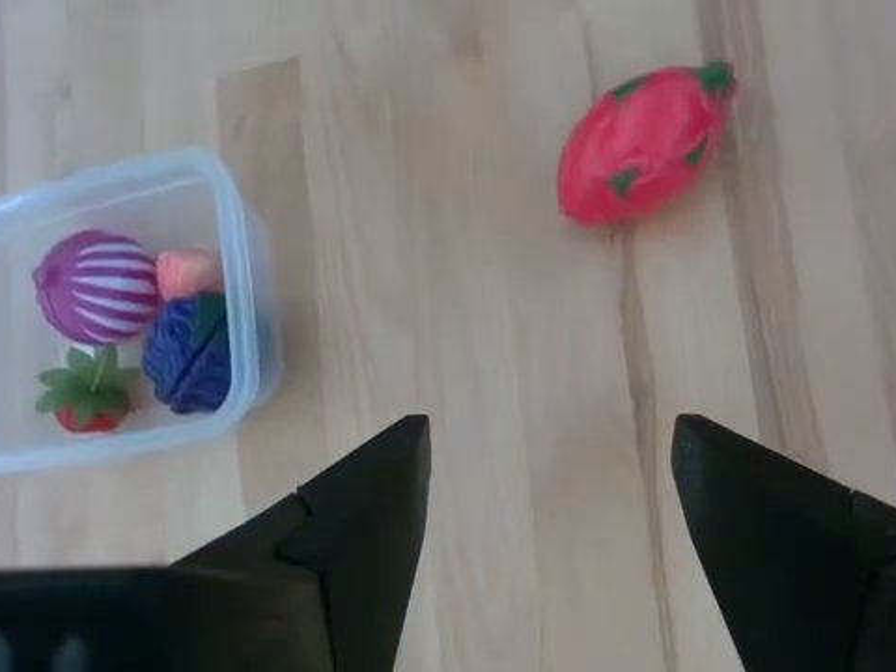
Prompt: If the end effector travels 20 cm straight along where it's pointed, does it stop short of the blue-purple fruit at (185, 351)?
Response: No.

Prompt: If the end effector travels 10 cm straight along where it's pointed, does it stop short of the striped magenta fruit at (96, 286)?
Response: Yes.

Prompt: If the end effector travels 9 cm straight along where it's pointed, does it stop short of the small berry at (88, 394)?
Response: Yes.

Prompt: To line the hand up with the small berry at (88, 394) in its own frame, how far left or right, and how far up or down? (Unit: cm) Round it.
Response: Left 20 cm / down 6 cm.

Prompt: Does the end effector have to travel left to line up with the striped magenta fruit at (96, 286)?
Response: Yes.

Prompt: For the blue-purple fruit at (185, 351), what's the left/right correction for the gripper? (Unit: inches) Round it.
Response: Left 6 in.

